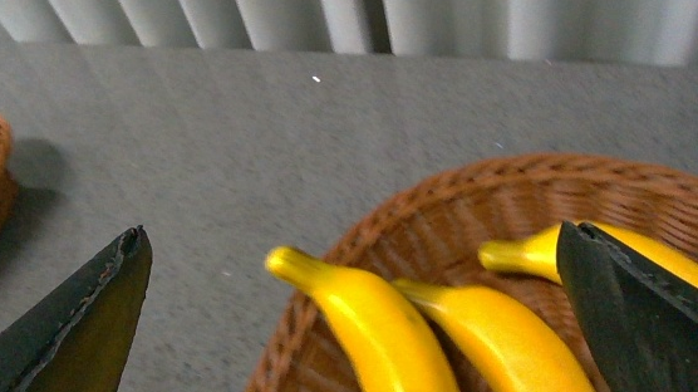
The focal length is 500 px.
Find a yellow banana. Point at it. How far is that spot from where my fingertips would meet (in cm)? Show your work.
Where the fingertips would meet: pixel (336, 237), depth ≈ 10.0 cm
Yellow banana: pixel (537, 380), depth ≈ 19.0 cm
Forward = object depth - fingertip depth = 19.0 - 10.0 = 9.0 cm
Right of the fingertips ≈ 8.5 cm
Down from the fingertips ≈ 7.5 cm
Total distance = √(forward² + right² + down²) = √(9.0² + 8.5² + 7.5²) = 14.5 cm
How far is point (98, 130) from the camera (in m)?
0.550
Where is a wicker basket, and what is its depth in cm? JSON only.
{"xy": [426, 233], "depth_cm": 28.4}
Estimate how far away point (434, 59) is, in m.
0.489
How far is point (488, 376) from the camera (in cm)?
20.8
